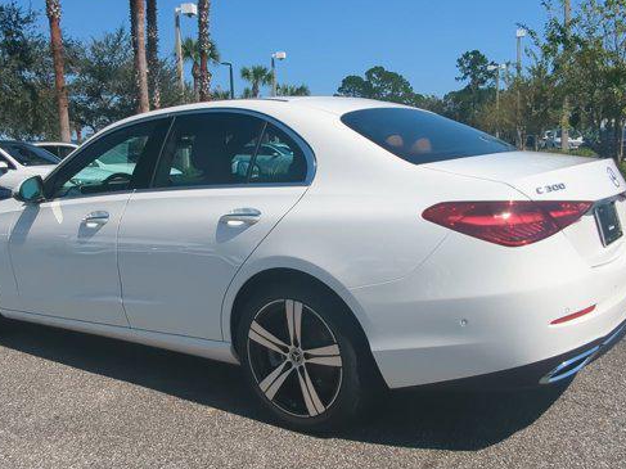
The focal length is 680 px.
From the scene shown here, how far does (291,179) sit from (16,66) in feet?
78.8

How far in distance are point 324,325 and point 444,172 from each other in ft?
2.88

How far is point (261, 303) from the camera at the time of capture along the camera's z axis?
331 centimetres

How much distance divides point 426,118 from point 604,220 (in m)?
1.25

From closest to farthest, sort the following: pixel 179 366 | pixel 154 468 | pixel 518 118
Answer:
pixel 154 468 < pixel 179 366 < pixel 518 118

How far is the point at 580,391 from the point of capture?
3.81 metres

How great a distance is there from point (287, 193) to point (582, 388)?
2.04 metres

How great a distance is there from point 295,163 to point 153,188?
1.01m

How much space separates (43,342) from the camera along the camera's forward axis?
5076 millimetres

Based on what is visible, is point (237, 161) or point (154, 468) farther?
point (237, 161)

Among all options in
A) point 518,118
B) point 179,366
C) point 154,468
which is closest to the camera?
point 154,468

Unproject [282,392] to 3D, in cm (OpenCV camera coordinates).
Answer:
(-15, 79, 336)

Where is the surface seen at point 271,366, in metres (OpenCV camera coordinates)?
(-0.21, 0.67, 3.38)

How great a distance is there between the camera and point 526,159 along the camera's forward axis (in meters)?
3.42

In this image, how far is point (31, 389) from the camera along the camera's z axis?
4066 mm

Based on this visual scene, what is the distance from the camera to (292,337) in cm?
324

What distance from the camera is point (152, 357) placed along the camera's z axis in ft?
15.3

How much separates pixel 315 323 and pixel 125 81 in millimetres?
31510

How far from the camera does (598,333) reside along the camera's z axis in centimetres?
298

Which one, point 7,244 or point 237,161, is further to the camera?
point 7,244

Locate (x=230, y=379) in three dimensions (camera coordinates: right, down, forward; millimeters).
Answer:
(-515, 908, 4191)

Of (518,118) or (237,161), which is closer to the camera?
(237,161)

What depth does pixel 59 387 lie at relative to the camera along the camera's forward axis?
410 centimetres
